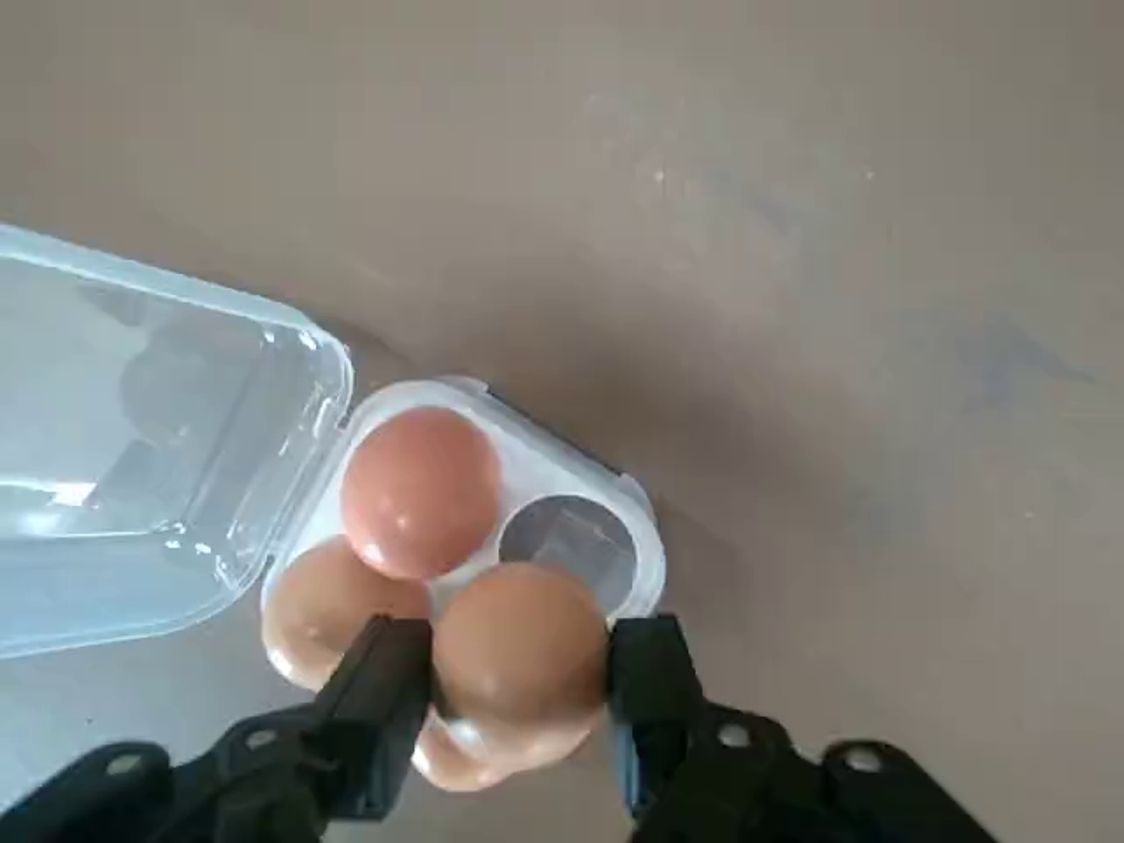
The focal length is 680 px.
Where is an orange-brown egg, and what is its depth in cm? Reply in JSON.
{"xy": [520, 640], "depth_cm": 12.3}
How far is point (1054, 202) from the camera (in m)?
0.193
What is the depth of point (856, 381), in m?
0.209
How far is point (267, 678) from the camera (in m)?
0.253
